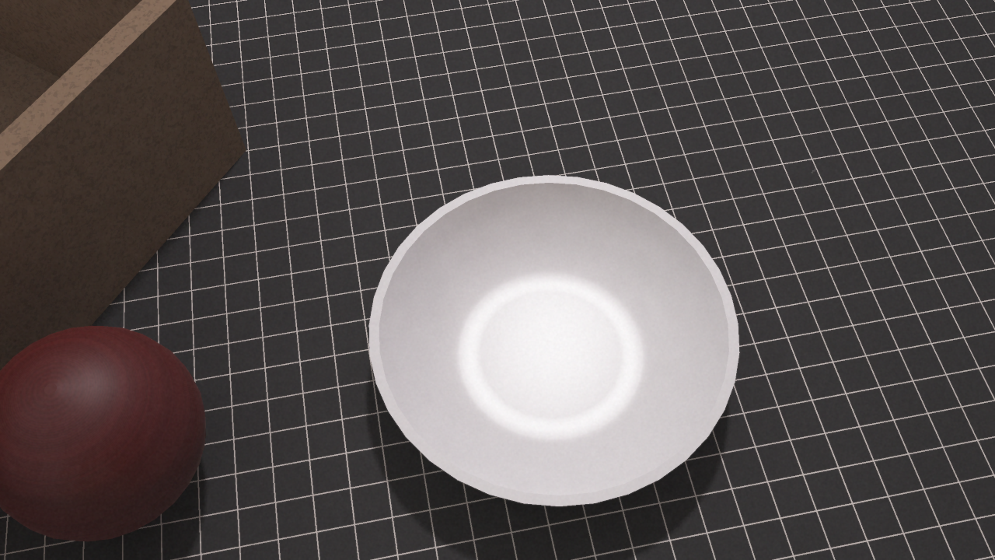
### Of the ball seen at (96, 432) and the bowl seen at (553, 341), which is a longer way from the camera?
That's the bowl.

### How far would I have to move to get from the bowl seen at (553, 341) to the point at (45, 104) in a straight line?
Roughly 6.3 inches in a straight line.

### how much deeper in the frame is the point at (137, 276) than the point at (45, 104)
That's about 2.4 inches.

### Along the viewing direction, how far away is the point at (684, 381)?
It's about 11.1 inches away.

### Compute the depth of the point at (379, 362) in camera coordinates.
Roughly 10.7 inches from the viewpoint.

